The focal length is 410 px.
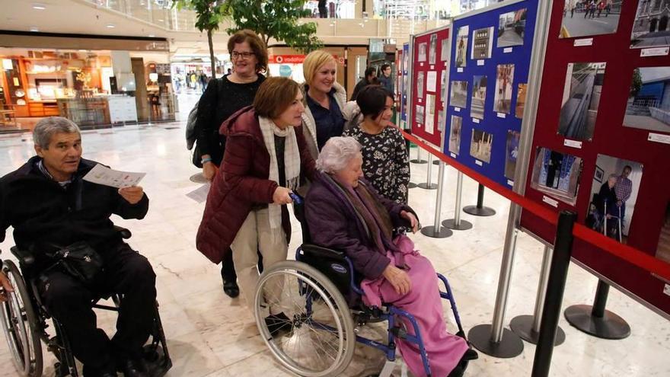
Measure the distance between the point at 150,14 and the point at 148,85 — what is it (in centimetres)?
324

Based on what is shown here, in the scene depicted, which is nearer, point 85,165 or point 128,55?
point 85,165

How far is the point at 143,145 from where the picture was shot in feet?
27.1

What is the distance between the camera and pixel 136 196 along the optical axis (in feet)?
6.29

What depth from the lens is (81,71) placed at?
13.5m

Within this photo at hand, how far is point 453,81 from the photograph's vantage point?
2.78 metres

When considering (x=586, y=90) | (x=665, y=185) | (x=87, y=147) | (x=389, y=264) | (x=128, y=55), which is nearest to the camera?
(x=665, y=185)

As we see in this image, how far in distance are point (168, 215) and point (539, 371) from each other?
3.72 meters

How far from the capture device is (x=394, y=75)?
8477 mm

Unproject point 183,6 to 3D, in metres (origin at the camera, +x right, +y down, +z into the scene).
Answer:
(-1.53, -1.84, 4.17)

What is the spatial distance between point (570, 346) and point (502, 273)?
2.05 ft

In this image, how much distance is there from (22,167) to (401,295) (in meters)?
1.71

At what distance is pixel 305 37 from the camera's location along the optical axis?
5.22 m

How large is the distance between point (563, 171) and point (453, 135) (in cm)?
124

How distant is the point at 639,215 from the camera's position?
1314 mm

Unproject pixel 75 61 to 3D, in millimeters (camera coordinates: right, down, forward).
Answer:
(-8424, -4132, 13422)

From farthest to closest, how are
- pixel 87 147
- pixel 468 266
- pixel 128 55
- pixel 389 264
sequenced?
pixel 128 55 > pixel 87 147 > pixel 468 266 > pixel 389 264

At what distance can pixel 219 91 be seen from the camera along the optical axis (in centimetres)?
243

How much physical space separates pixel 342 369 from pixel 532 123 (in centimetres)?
136

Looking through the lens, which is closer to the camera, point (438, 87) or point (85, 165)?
point (85, 165)

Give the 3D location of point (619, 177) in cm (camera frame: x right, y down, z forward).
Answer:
(95, -4, 137)

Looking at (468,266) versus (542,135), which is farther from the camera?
(468,266)

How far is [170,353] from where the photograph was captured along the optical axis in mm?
2191
